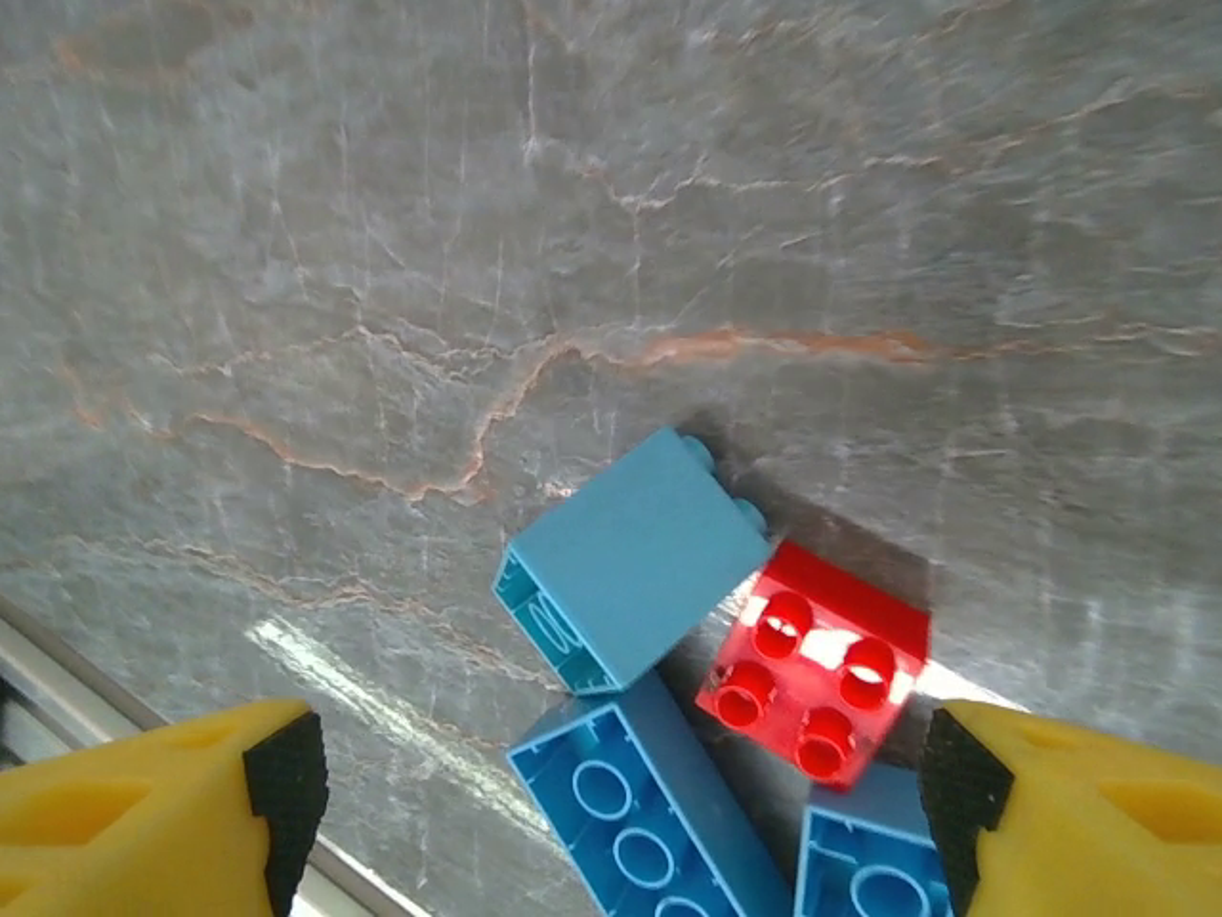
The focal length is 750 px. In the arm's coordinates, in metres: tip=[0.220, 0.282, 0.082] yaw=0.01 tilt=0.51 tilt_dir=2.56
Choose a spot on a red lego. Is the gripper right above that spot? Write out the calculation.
Red lego: at (821, 660)
Where the gripper would land: (725, 611)
Offset right in the picture ≈ 0.016 m
Offset up in the picture ≈ -0.009 m
Picture right, in the arm's axes = (cos(yaw), sin(yaw)) = (cos(0.01), sin(0.01)) = (1.000, 0.010)
Picture up, in the arm's axes = (-sin(yaw), cos(yaw)) = (-0.010, 1.000)
Move = offset right × picture right + offset up × picture up = 0.016 × (1.000, 0.010) + (-0.009) × (-0.010, 1.000) = (0.016, -0.009) m
Goal = tip + move = (0.220, 0.282) + (0.016, -0.009) = (0.236, 0.273) m
Distance to move = √(0.016² + (-0.009)²) = 0.018 m
Lined up (within 0.02 m)? 0.018 < 0.02, so yes
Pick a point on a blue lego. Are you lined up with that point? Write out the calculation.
Blue lego: at (646, 820)
Where the gripper would land: (725, 611)
Offset right in the picture ≈ -0.016 m
Offset up in the picture ≈ -0.050 m
Picture right, in the arm's axes = (cos(yaw), sin(yaw)) = (cos(0.01), sin(0.01)) = (1.000, 0.010)
Picture up, in the arm's axes = (-sin(yaw), cos(yaw)) = (-0.010, 1.000)
Move = offset right × picture right + offset up × picture up = -0.016 × (1.000, 0.010) + (-0.050) × (-0.010, 1.000) = (-0.015, -0.050) m
Goal = tip + move = (0.220, 0.282) + (-0.015, -0.050) = (0.205, 0.232) m
Distance to move = √((-0.015)² + (-0.050)²) = 0.052 m
Lined up (within 0.02 m)? 0.052 ≥ 0.02, so no
